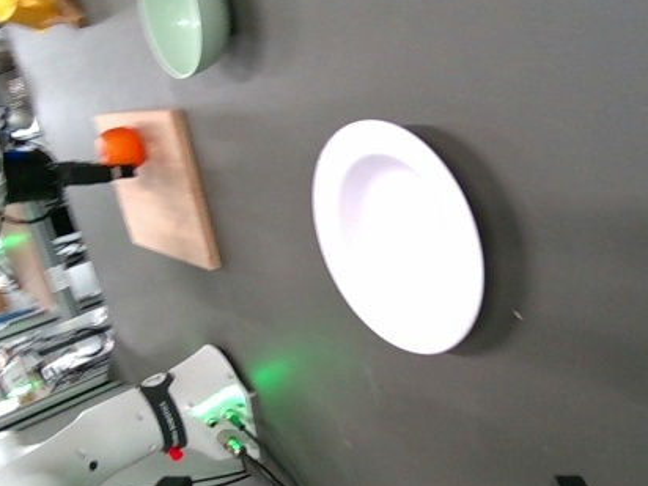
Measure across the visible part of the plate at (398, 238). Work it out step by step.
Real span ≈ 21.6 cm
Edge pixels: (353, 122), (444, 352)
Span in the image = √((444 - 353)² + (352 - 122)²) = 247 px
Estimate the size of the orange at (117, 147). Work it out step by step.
Real span ≈ 7.0 cm
Edge pixels: (96, 147), (145, 147)
Span in the image = 145 - 96 = 49 px
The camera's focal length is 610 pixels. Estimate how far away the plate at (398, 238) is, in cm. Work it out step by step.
Depth = focal length × real span / span in the image = 610 × 21.6 / 247 = 53.3 cm
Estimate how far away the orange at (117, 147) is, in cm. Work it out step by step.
Depth = focal length × real span / span in the image = 610 × 7.0 / 49 = 87.1 cm
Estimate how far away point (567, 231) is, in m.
0.445
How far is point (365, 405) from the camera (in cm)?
74.3
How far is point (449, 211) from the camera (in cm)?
48.8
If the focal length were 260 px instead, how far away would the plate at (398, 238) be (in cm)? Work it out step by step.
Depth = focal length × real span / span in the image = 260 × 21.6 / 247 = 22.7 cm
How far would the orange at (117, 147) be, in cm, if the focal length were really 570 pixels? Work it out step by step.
Depth = focal length × real span / span in the image = 570 × 7.0 / 49 = 81.4 cm
